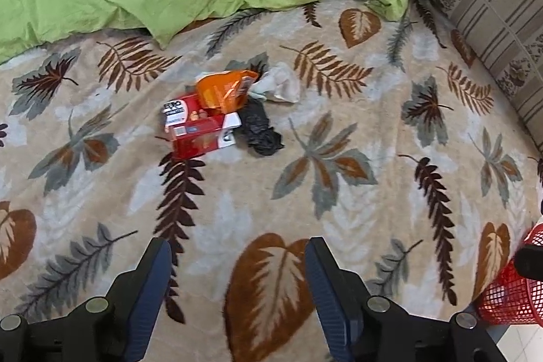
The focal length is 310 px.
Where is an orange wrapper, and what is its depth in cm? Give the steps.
Location: (224, 88)
Edges: (224, 71), (233, 112)
Size in pixels = √((233 − 224)² + (112 − 71)²) = 42 px
True size ≈ 5.6 cm
Depth = focal length × true size ÷ size in pixels = 310 × 5.6 ÷ 42 = 41.3 cm
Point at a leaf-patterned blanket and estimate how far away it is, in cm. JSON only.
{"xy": [240, 211], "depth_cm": 38.1}
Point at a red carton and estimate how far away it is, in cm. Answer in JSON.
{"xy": [197, 128], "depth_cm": 37.0}
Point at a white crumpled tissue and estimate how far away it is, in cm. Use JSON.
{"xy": [282, 83], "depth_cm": 43.8}
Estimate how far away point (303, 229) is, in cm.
37.2
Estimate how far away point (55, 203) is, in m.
0.361
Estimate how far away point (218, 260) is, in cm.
34.6
